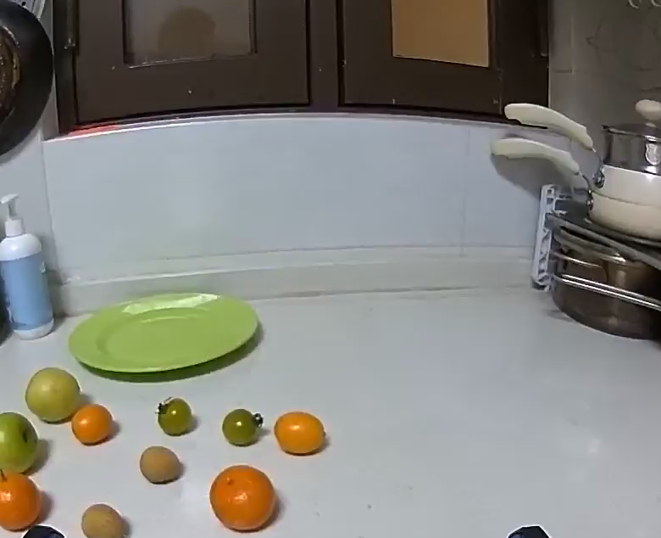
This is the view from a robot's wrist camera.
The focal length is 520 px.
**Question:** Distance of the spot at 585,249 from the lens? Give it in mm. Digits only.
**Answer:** 641

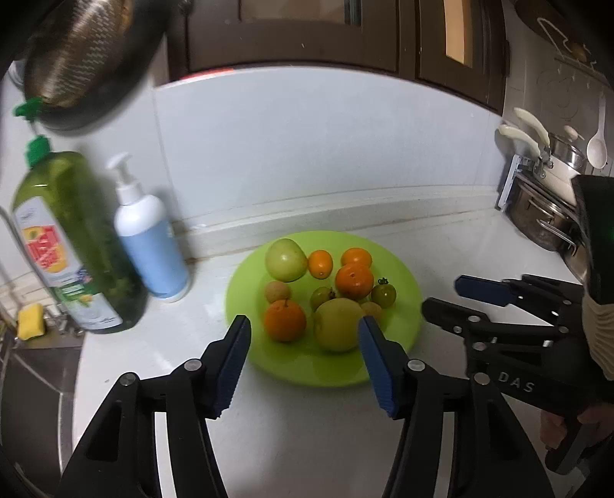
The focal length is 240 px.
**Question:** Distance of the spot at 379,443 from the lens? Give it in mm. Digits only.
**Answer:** 146

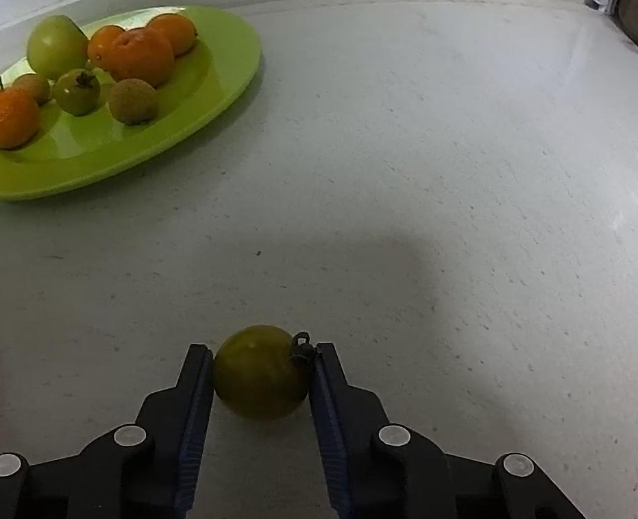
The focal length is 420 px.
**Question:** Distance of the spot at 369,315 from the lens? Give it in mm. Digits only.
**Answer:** 153

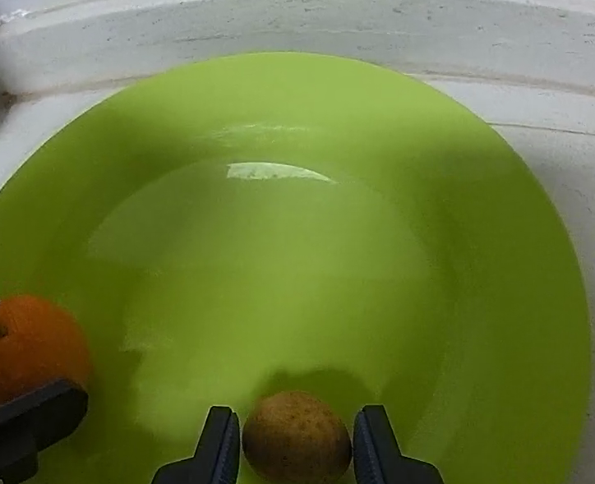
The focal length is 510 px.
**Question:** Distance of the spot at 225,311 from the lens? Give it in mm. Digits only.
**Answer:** 161

